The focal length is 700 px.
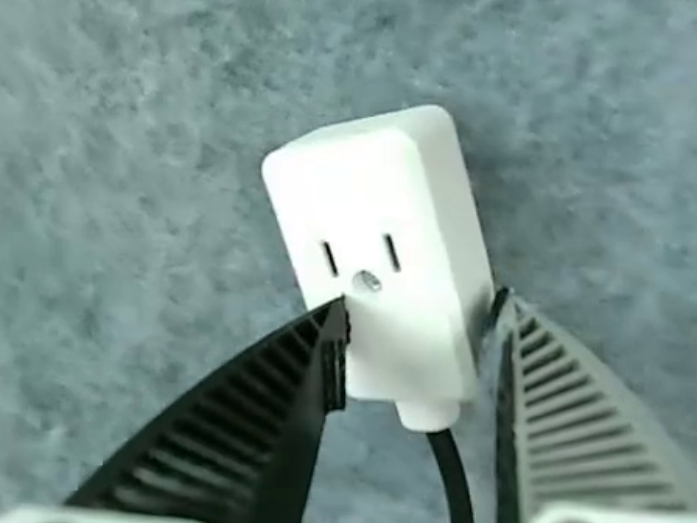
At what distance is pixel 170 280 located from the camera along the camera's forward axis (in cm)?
14.3

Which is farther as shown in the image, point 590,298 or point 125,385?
point 125,385

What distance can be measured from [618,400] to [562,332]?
1.7 cm

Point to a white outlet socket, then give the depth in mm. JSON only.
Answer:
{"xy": [374, 226], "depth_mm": 116}

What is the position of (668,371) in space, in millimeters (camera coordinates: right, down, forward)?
(59, 20, 129)

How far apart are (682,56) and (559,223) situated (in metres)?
0.034

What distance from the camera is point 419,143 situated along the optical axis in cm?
10.8

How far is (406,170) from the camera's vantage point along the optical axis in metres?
0.109

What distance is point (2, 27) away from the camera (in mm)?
132

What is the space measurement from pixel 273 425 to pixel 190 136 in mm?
60

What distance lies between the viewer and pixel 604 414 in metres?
0.095

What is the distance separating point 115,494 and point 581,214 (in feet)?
0.280

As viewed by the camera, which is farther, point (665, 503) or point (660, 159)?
point (660, 159)

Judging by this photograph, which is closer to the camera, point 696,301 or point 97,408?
point 696,301

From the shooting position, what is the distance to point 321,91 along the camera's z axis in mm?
124

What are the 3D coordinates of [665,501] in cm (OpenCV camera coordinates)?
(3.6, 2.7, 8.0)

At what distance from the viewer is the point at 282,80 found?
0.125 m

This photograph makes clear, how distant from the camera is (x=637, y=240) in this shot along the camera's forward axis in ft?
0.401
